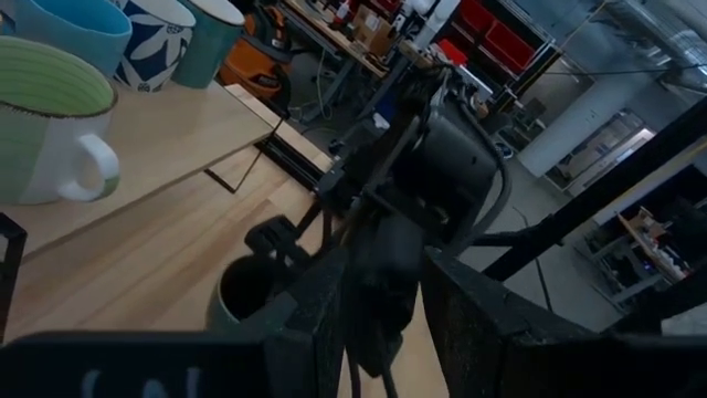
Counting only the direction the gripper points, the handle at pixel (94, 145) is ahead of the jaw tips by 150 millimetres.
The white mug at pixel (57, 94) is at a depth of 272 millimetres.
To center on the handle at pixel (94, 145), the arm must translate left.
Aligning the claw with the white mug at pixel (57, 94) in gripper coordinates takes 240 millimetres to the left and 40 millimetres up.
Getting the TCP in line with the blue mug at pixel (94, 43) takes 255 millimetres to the left and 82 millimetres up.
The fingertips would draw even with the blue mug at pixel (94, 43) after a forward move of 264 millimetres.
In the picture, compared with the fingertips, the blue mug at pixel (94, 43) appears higher.
